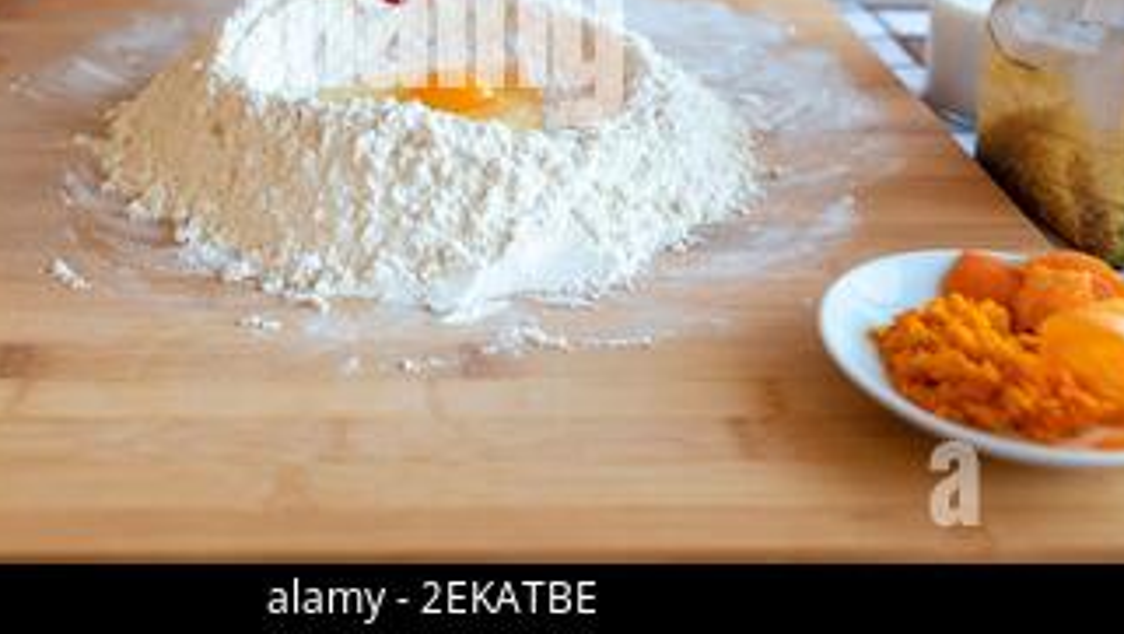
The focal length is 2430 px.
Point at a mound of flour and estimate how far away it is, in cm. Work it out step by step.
Position in the image: (425, 166)
Endpoints: (96, 145), (754, 173)
Size in the image = √((754 - 96)² + (173 - 145)²) = 659 px
Real size ≈ 23.3 cm
Distance = focal length × real size / size in the image = 2430 × 23.3 / 659 = 85.9 cm
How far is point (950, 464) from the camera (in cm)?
72.1
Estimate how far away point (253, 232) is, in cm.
85.0
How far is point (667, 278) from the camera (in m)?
0.834
